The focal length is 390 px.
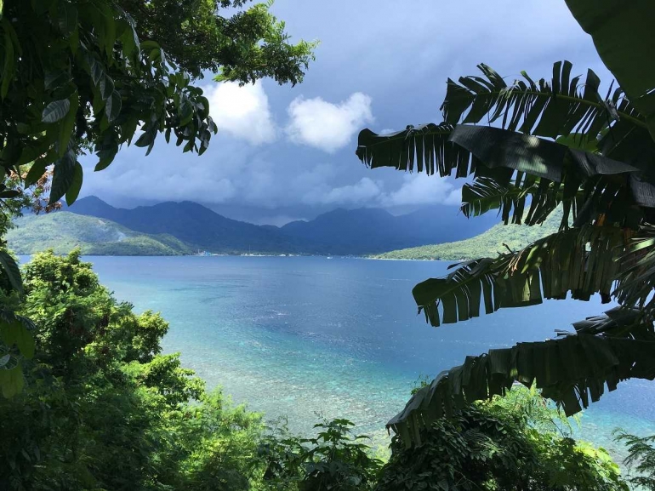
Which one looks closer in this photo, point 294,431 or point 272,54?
point 272,54

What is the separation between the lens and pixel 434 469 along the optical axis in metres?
3.46

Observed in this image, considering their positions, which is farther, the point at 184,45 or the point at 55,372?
the point at 55,372

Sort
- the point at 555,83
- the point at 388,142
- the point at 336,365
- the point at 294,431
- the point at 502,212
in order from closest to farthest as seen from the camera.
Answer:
the point at 555,83 < the point at 388,142 < the point at 502,212 < the point at 294,431 < the point at 336,365

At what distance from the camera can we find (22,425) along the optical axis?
7.23 ft

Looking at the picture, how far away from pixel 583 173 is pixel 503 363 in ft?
4.45

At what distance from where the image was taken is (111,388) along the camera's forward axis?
5.25 meters

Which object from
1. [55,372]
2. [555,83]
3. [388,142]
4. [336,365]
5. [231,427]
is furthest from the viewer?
[336,365]

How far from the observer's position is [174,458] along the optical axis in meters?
4.64

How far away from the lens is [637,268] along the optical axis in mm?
2244

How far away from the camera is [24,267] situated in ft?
32.7

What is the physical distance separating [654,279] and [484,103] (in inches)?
60.5

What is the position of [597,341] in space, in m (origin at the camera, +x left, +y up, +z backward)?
(-1.80, -0.64, -2.61)

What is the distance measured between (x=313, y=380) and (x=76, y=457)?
19255mm

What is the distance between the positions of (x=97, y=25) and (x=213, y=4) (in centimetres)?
620

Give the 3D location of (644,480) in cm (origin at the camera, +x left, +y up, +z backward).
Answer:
(-331, -245, -408)

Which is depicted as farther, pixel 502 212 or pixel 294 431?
pixel 294 431

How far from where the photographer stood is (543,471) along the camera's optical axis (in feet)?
12.8

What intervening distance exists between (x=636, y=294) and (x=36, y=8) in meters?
2.69

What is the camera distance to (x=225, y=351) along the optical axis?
26.0 metres

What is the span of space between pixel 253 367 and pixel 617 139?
22926 mm

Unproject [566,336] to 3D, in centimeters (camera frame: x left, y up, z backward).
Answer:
(-172, -65, -280)

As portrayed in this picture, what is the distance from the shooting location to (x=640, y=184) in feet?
7.13
